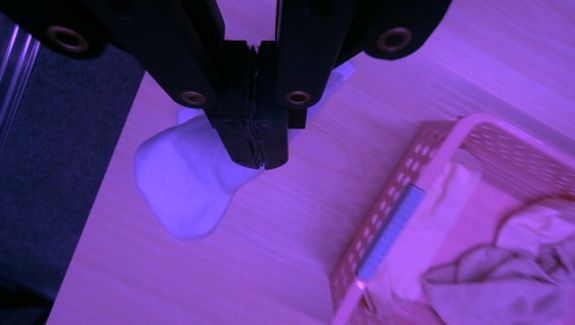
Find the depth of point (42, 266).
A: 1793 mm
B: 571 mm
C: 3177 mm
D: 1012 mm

D

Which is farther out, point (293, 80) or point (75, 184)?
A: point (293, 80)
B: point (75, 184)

B

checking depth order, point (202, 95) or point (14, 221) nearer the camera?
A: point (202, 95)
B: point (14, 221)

A

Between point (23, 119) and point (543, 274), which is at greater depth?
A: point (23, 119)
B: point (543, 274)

A

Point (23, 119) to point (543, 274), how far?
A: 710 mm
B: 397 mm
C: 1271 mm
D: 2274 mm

C

